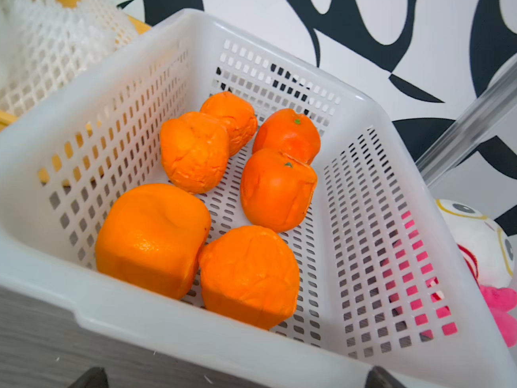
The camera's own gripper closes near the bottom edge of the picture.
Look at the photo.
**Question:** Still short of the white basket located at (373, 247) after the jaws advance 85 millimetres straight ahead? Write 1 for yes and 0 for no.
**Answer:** 1

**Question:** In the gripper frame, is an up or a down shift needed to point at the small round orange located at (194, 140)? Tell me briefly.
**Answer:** Go up.

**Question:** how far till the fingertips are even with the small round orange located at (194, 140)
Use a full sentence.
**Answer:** The forward offset of the small round orange located at (194, 140) from the gripper's fingertips along the tool axis is 17.8 centimetres.

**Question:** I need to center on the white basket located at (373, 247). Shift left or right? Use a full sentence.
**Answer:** The white basket located at (373, 247) lies to the gripper's right.

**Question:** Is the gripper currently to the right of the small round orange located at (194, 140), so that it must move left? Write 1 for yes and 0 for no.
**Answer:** 1

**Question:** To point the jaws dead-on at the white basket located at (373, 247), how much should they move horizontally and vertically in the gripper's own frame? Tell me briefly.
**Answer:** It's 11.8 centimetres right and 3.3 centimetres down.

